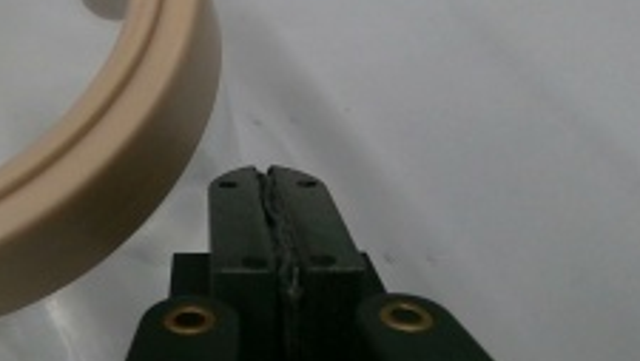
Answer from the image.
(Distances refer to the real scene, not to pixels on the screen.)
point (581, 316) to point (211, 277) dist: 10 cm.
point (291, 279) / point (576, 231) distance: 10 cm.
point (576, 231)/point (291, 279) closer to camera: Point (291, 279).
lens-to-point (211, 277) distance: 8 cm.
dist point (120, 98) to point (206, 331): 3 cm.
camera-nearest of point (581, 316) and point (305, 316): Point (305, 316).
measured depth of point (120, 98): 7 cm.
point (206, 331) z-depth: 7 cm.
